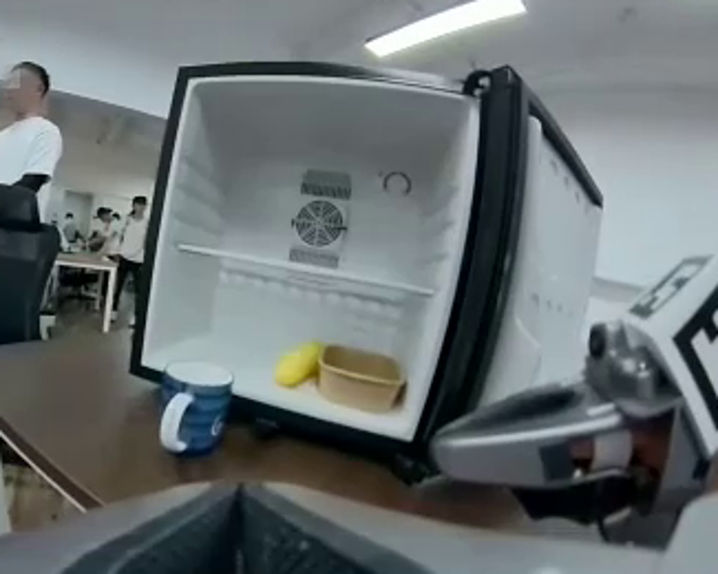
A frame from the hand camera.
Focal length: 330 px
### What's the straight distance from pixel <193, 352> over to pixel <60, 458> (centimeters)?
approx. 28.4 centimeters

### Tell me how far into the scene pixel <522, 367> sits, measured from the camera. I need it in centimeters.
approx. 37.7 centimeters

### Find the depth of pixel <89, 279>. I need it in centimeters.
approx. 318.9 centimeters

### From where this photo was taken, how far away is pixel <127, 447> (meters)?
approx. 0.269 meters

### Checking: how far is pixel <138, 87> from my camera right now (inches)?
approx. 91.1 inches

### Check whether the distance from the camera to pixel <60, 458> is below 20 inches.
yes

